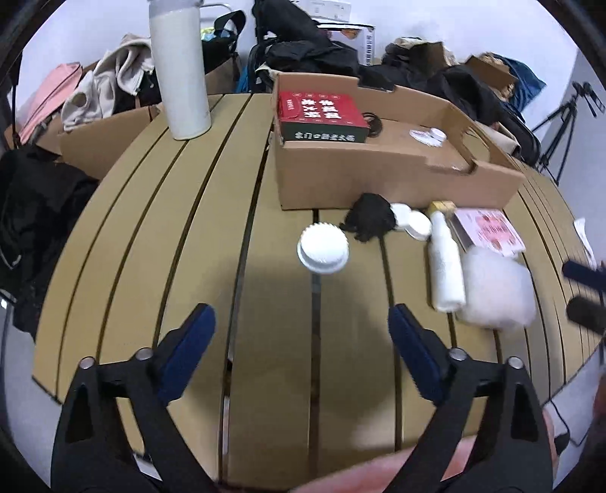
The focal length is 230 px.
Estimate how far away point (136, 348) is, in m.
0.13
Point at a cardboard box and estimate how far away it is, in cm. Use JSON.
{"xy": [318, 175], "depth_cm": 17.5}
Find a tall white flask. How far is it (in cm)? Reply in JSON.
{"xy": [180, 88], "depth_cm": 21.2}
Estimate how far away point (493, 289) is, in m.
0.14
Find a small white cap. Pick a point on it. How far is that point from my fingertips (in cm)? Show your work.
Where the fingertips would meet: at (300, 303), depth ~ 13.1 cm
Small white cap: at (322, 248), depth ~ 17.3 cm
Forward = object depth - fingertip depth = 17.3 - 13.1 = 4.2 cm
Right of the fingertips ~ 1.6 cm
Down from the fingertips ~ -3.0 cm
Distance = sqrt(forward**2 + right**2 + down**2) = sqrt(4.2**2 + 1.6**2 + (-3.0)**2) = 5.4 cm
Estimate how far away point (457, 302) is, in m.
0.14
